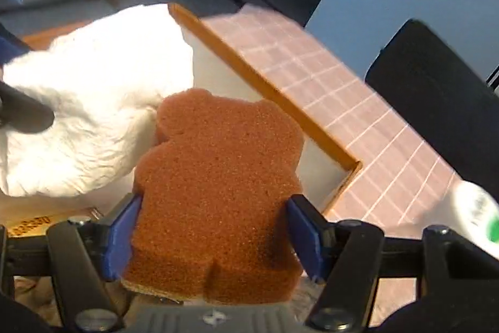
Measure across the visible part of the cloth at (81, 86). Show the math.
Physical size ≈ 8.1 cm
Edges: (59, 37), (122, 175)
Size in pixels = √((122 − 59)² + (175 − 37)²) = 152 px
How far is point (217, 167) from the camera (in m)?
0.15
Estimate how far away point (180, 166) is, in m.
0.15
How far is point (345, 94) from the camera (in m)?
0.61
